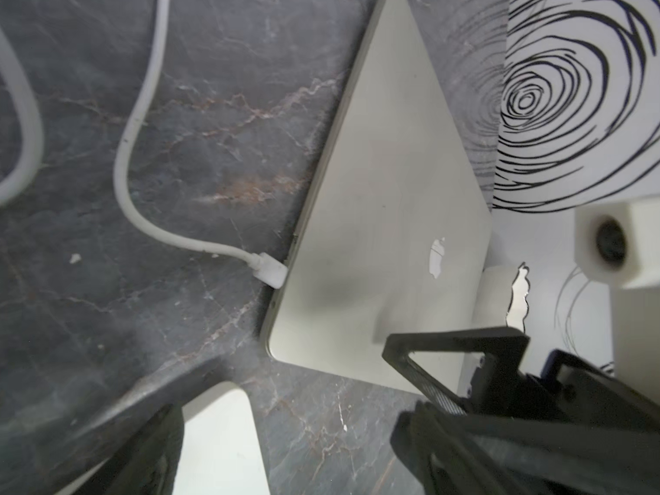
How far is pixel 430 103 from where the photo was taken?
23.2cm

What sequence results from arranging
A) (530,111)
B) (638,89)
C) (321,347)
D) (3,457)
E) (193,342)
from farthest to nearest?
(530,111) → (638,89) → (321,347) → (193,342) → (3,457)

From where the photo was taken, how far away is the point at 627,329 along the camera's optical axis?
0.136 metres

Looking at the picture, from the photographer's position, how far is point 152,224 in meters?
0.094

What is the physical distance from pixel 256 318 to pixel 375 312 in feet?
0.295

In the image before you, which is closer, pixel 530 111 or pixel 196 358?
pixel 196 358

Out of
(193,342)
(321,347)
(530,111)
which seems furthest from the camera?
(530,111)

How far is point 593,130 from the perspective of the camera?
0.427m

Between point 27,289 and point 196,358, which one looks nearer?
point 27,289

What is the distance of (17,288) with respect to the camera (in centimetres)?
6.8

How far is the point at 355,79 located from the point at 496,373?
6.81 inches

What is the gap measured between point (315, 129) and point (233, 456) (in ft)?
0.488

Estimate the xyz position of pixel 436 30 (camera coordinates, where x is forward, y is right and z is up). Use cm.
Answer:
(25.3, 8.6, 16.7)

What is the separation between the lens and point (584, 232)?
14.3cm

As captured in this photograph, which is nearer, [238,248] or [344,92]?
[238,248]

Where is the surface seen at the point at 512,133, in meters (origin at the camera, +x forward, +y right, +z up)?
(0.479, 0.273, 0.162)

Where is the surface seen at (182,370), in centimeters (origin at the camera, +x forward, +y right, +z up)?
(10.9, -5.9, -4.6)

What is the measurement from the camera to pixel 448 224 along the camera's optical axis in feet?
0.949

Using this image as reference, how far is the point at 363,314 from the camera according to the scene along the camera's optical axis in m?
0.187

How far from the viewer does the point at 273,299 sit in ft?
0.445

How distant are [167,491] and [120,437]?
31 mm

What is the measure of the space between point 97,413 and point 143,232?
0.058 metres

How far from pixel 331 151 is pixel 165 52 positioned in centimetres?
8.3
